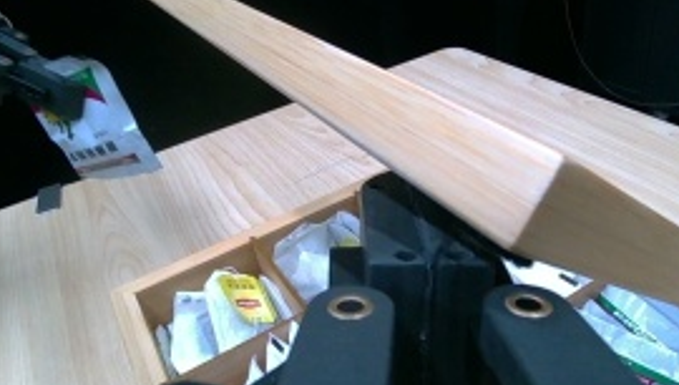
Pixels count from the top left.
the point at (650, 308) depth estimate: 22.8 cm
distance camera to the point at (426, 383): 8.2 cm
proximity winner the point at (597, 351) vs the point at (162, 308): The point at (597, 351)
